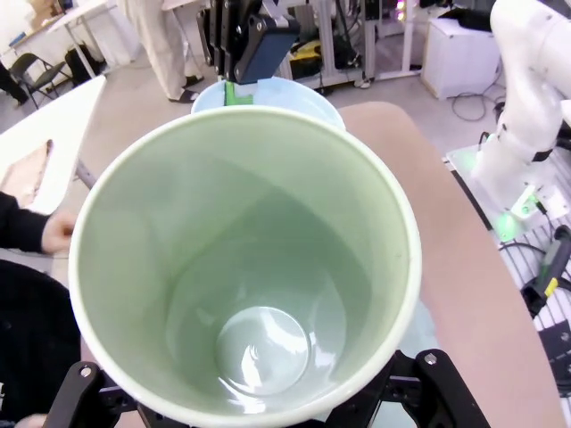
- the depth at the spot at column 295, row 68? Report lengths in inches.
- Depth: 74 in.
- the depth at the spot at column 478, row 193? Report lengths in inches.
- Depth: 22 in.
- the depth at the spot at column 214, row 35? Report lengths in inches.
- Depth: 9 in.
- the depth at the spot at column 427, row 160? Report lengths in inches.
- Depth: 19 in.
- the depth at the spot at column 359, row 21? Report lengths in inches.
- Depth: 67 in.
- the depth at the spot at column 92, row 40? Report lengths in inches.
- Depth: 105 in.
